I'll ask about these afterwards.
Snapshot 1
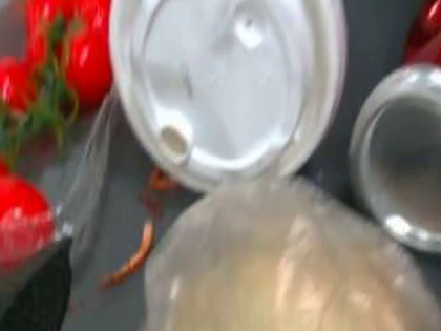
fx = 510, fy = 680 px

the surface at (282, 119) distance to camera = 196 mm
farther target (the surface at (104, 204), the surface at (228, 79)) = the surface at (104, 204)
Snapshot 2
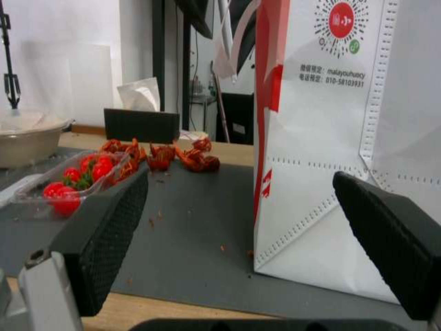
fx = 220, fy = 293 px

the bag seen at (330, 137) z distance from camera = 195 mm
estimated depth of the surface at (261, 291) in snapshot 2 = 219 mm
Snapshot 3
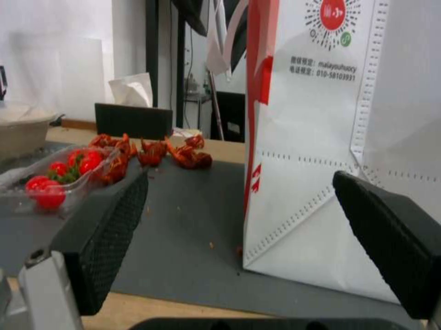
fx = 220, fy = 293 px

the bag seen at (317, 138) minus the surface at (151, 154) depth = -306 mm
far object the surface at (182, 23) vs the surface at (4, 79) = the surface at (182, 23)
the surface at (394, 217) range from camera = 82 mm
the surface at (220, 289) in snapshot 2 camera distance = 220 mm
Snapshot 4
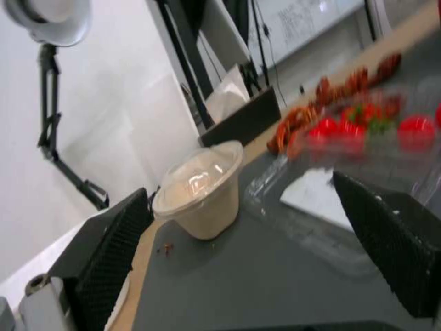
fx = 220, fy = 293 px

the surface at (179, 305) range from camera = 240 mm
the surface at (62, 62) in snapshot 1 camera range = 273 mm
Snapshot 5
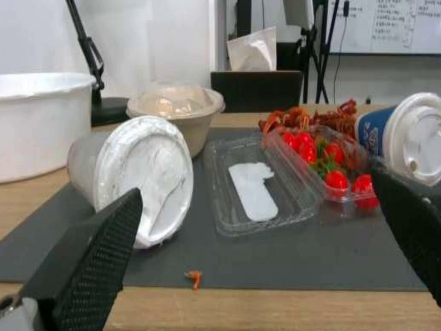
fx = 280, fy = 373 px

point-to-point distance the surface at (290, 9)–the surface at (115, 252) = 1530 mm
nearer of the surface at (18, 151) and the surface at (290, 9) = the surface at (18, 151)
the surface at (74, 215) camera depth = 301 mm
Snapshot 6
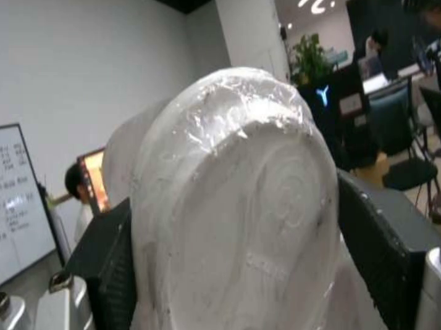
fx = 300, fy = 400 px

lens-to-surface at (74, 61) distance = 3208 mm
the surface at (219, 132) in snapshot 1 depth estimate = 203 mm
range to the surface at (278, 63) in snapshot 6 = 5126 mm
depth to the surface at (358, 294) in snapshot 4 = 144 mm
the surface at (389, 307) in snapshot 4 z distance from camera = 129 mm
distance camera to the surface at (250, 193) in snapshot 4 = 327 mm
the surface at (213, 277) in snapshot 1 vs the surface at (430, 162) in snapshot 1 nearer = the surface at (213, 277) in snapshot 1
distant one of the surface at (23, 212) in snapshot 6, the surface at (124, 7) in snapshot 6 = the surface at (124, 7) in snapshot 6
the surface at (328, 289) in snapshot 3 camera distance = 218 mm
